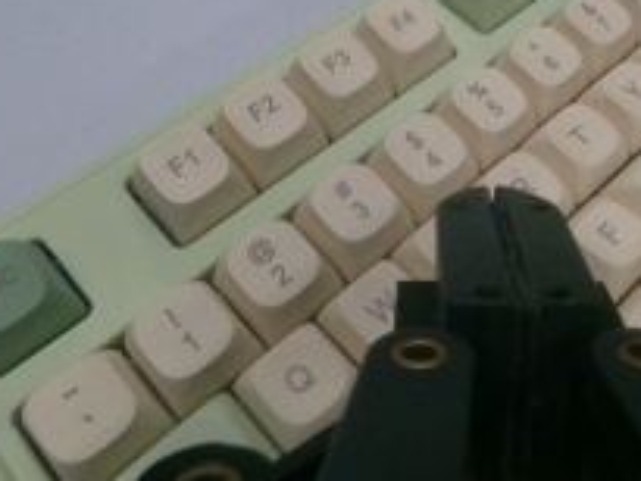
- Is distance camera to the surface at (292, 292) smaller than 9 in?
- Yes
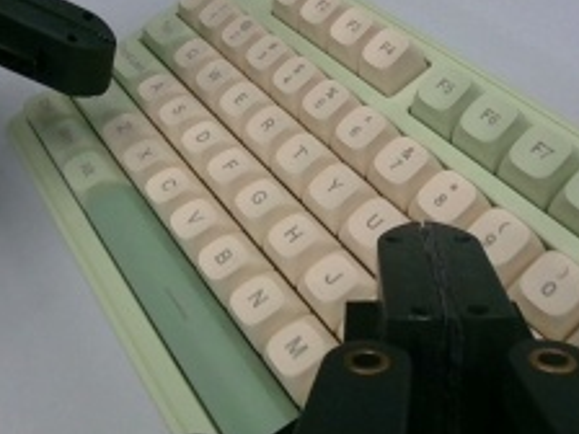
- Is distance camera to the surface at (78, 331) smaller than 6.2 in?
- No
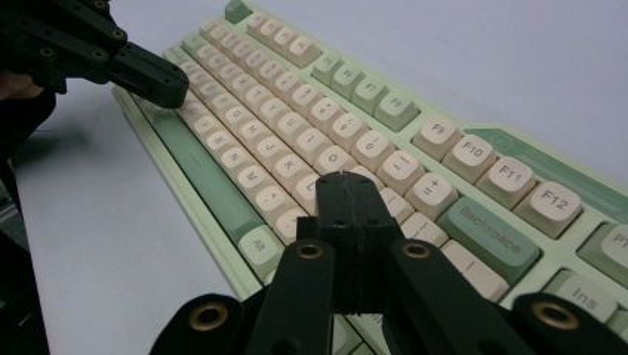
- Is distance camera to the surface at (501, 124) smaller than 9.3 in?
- Yes
